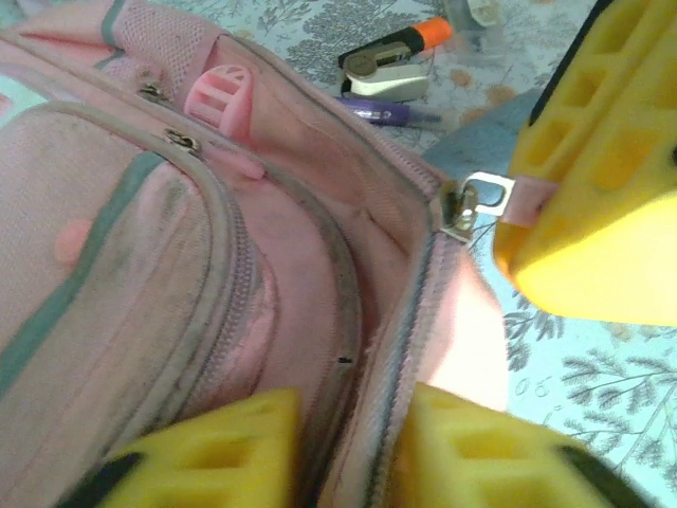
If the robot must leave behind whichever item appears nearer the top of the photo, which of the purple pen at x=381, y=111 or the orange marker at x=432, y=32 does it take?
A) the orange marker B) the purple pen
B)
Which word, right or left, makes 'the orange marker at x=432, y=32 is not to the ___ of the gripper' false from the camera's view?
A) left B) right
B)
